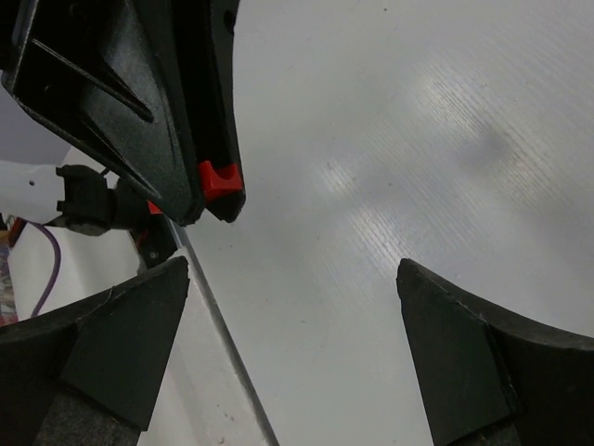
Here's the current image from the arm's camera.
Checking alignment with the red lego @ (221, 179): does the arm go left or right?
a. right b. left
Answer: b
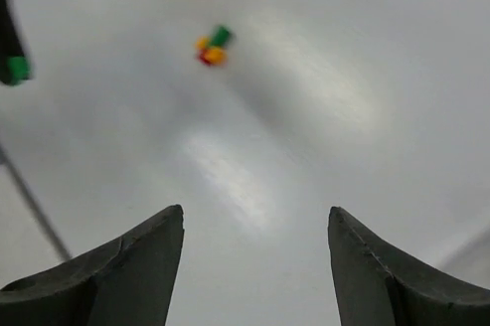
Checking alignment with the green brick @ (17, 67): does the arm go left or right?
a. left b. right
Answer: a
